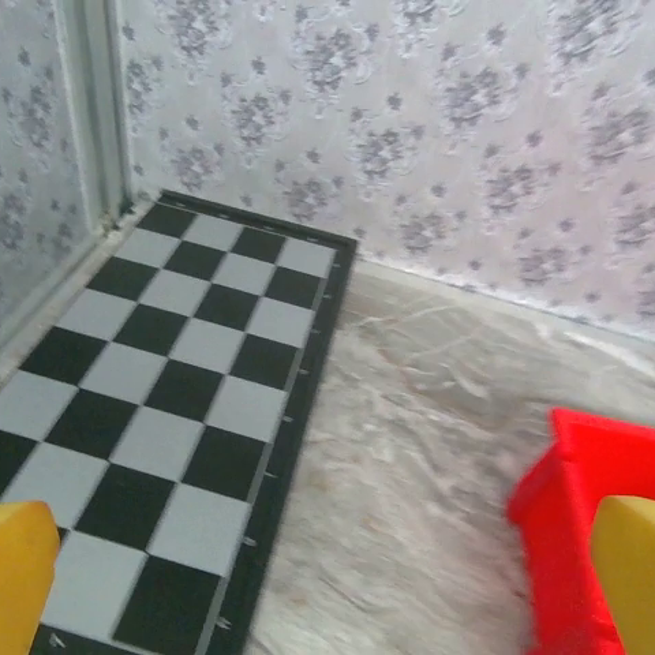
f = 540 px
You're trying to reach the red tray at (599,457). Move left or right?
That's right.

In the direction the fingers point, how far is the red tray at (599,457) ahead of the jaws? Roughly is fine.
20 centimetres along the approach axis.

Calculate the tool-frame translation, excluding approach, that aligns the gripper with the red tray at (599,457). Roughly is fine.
Move the gripper 17 centimetres to the right and 14 centimetres down.

